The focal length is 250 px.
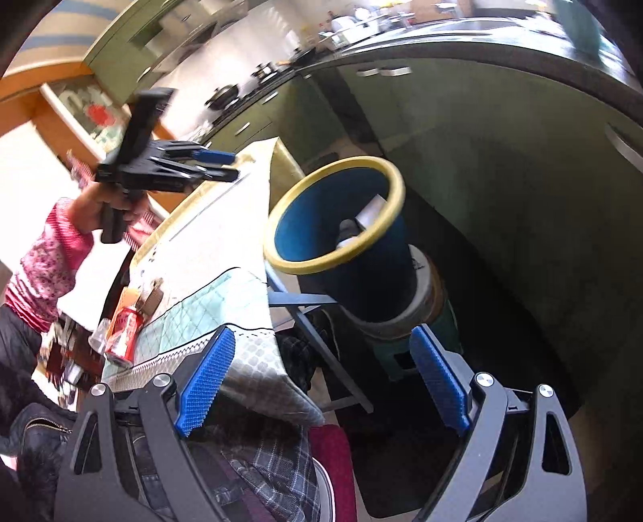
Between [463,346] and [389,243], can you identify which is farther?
[463,346]

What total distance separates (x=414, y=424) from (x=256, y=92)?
2.190m

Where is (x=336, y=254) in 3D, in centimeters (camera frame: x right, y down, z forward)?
(2.0, -1.2, 28.2)

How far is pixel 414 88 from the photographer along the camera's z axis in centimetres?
47.6

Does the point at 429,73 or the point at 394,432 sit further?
the point at 394,432

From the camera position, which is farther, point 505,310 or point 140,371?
point 505,310

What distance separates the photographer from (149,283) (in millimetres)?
385

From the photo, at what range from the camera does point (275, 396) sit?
0.740 feet

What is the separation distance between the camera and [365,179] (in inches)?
15.72

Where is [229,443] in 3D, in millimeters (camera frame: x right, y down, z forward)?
(-143, 283, 298)

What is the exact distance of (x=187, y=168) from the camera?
221 mm

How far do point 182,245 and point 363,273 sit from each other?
0.398 meters

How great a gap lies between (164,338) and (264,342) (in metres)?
0.194

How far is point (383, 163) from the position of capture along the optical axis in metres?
0.338

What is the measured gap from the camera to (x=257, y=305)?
294 millimetres

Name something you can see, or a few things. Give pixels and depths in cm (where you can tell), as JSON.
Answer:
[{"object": "orange packet", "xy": [125, 300], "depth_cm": 40.4}, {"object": "red can", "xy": [122, 335], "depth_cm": 32.4}, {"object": "clear cup", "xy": [98, 337]}, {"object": "bin", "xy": [333, 256], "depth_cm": 28.3}]

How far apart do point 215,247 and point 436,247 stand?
810 mm

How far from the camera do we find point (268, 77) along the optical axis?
1.596 metres
